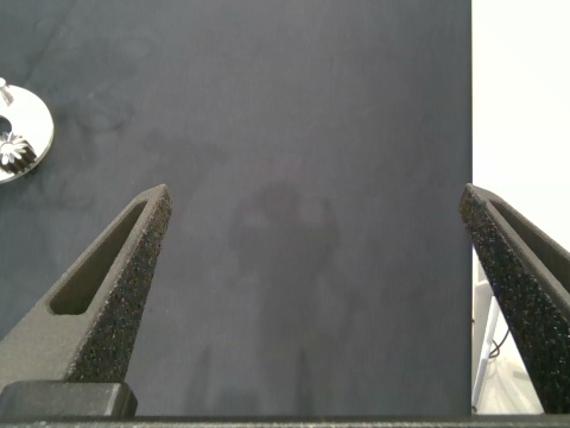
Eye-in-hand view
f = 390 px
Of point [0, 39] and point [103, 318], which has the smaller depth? point [103, 318]
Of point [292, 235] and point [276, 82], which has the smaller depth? point [292, 235]
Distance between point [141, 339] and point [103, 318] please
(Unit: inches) 14.5in
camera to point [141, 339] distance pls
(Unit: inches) 16.1in
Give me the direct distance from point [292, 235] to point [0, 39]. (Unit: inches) 18.9in
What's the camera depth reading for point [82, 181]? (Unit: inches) 18.2in
